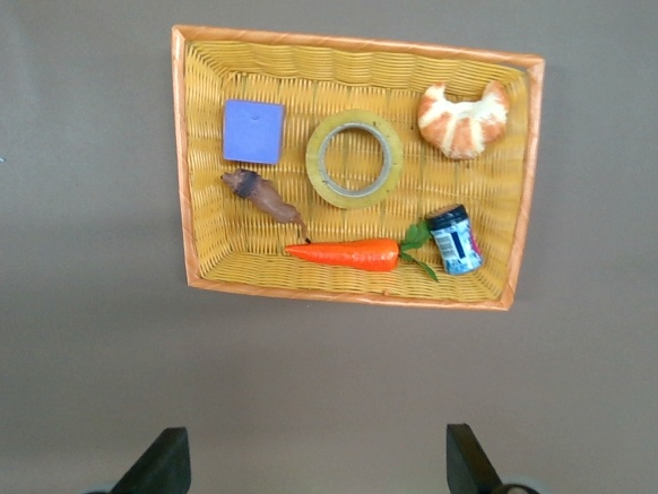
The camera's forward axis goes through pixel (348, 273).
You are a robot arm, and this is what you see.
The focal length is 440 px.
- Suppose the fingertips of the gripper sit at the origin. Along the camera axes, x right, y down, z forward, where is the tape, in meters?
= (0.010, -0.147, 0.349)
- Give the 3D coordinates of the croissant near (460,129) relative to the camera origin, in meters, with the axis convention x right, y down, z forward.
= (0.125, -0.160, 0.487)
